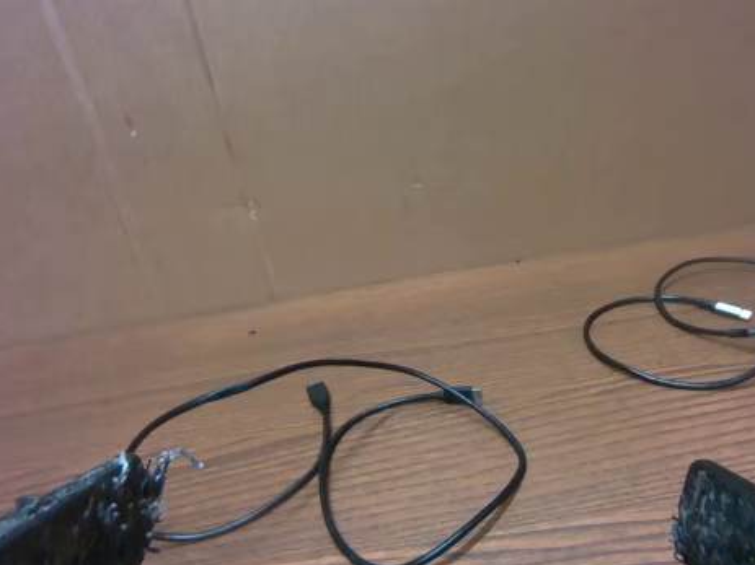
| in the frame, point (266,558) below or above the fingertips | below |
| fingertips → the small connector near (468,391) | 31.9cm |
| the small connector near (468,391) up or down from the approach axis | down |
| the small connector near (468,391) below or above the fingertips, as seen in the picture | above |
